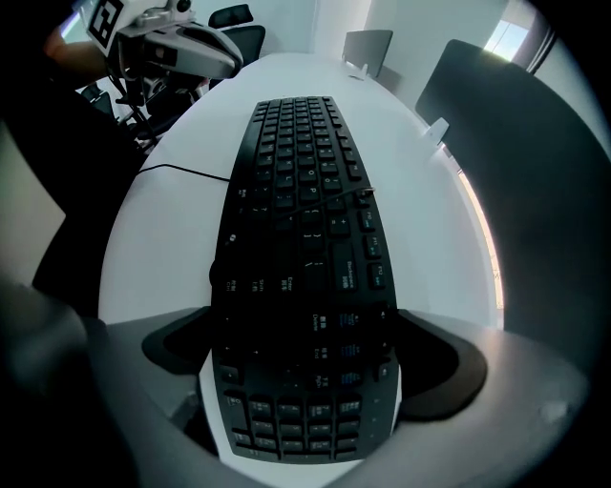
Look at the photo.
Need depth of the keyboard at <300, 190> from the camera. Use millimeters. about 118 mm
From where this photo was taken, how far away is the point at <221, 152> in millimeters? about 159 mm
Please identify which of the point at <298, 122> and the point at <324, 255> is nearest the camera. the point at <324, 255>
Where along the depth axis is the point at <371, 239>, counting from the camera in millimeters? about 108 mm
